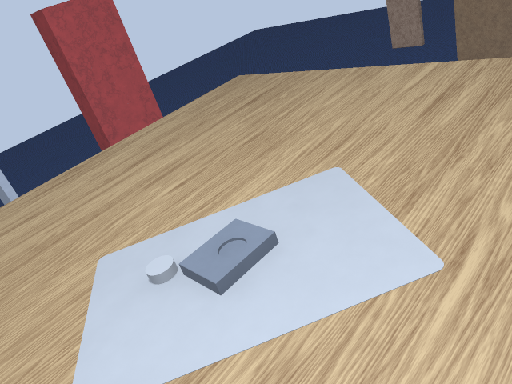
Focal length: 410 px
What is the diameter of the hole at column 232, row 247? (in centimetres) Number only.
3

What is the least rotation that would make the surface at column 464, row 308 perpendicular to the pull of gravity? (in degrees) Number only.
0

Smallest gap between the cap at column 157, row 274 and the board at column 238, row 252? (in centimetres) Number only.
1

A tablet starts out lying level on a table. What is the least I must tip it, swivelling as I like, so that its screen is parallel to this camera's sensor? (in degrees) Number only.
62

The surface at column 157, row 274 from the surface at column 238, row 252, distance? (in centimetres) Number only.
9

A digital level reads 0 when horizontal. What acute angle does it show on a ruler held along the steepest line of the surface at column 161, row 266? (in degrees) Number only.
0

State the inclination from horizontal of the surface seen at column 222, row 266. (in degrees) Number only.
0

